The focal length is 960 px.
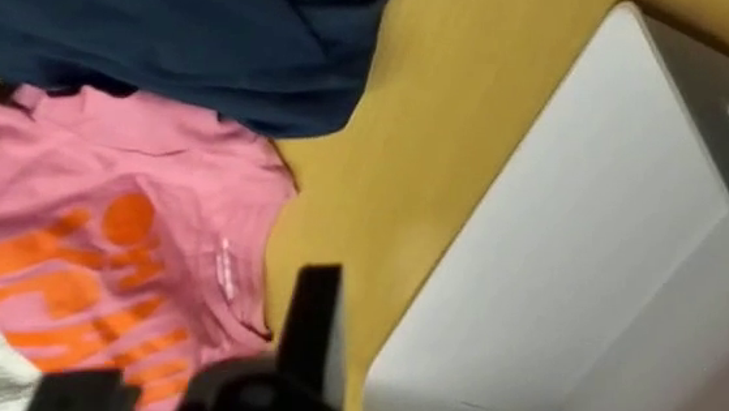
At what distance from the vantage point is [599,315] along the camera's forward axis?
2.281 ft

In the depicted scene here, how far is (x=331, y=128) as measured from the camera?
1.837 feet

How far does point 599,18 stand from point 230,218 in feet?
0.895

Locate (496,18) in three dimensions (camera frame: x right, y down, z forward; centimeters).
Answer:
(7.8, -11.0, 56.0)

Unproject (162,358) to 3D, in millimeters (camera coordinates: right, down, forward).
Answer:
(-132, 101, 646)

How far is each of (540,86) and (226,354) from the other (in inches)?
11.34

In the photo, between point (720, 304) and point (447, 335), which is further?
point (447, 335)

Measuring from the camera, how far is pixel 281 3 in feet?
1.623

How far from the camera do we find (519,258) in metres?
0.654

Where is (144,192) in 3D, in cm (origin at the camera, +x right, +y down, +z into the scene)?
(-13.9, -0.8, 62.0)

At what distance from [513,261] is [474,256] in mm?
27

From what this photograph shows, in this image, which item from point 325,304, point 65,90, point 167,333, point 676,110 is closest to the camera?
point 325,304

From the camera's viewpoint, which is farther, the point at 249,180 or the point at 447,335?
the point at 447,335

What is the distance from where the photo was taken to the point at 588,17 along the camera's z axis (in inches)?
21.89

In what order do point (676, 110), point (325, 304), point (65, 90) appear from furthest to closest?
point (65, 90), point (676, 110), point (325, 304)

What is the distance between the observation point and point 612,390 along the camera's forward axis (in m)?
0.703

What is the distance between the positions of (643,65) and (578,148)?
0.083m

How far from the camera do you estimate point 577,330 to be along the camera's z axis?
0.710 meters

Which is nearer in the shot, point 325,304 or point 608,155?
point 325,304

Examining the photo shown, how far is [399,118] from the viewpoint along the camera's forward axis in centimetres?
60.5

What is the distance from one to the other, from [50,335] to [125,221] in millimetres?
86

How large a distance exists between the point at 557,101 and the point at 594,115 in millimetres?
29

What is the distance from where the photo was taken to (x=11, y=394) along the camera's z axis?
67.7 centimetres
